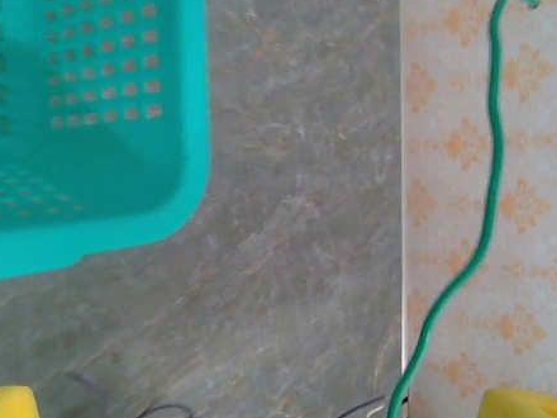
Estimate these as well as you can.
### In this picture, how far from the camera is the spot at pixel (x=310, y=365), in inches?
The spot at pixel (x=310, y=365) sits about 17.7in away.

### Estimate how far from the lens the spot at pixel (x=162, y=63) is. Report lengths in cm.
The camera is 20.9cm from the spot at pixel (x=162, y=63).

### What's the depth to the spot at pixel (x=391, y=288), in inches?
I'd say 21.7in.

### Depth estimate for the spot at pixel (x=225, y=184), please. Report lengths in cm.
36.5cm from the camera.

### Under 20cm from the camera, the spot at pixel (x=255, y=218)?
no

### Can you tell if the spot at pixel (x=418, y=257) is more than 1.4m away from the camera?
no

